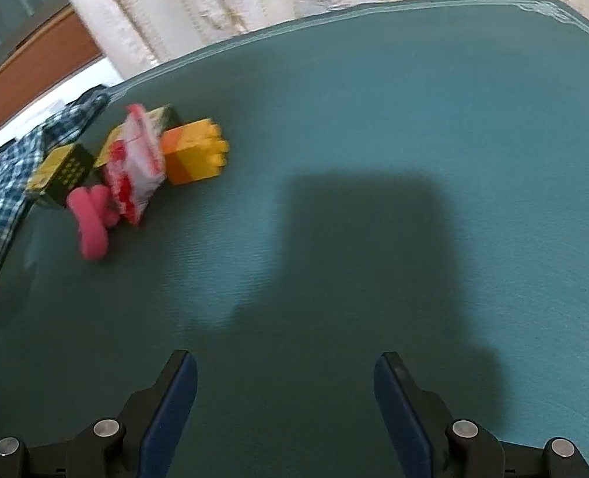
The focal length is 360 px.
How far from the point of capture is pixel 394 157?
0.703 ft

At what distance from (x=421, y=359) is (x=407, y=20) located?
39.2 centimetres

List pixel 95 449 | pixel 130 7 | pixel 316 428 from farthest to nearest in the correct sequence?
pixel 130 7, pixel 316 428, pixel 95 449

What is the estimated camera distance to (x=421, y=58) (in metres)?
0.289

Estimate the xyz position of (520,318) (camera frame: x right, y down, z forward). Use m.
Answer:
(0.099, 0.033, 0.132)

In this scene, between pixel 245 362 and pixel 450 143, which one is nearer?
pixel 245 362

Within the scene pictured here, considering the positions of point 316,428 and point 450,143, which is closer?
point 316,428

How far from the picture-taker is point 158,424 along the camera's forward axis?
7.3 cm

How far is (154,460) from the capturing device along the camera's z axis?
0.066 metres

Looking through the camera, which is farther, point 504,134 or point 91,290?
point 91,290

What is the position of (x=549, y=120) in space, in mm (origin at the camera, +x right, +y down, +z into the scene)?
(181, -87, 198)

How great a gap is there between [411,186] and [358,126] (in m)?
0.073

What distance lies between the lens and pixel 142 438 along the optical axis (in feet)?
0.218

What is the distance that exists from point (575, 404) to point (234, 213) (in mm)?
213

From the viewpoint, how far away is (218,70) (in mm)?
400

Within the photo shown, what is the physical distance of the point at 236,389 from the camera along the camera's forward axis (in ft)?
0.496

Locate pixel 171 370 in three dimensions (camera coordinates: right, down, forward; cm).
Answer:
(-3.6, 3.8, 9.5)

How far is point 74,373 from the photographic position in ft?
0.597

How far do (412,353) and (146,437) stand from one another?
0.361 ft

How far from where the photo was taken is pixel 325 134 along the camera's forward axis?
25.0 cm

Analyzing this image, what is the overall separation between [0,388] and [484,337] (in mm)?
326

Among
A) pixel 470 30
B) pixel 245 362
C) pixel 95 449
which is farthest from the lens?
pixel 470 30

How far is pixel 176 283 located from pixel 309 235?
82 mm
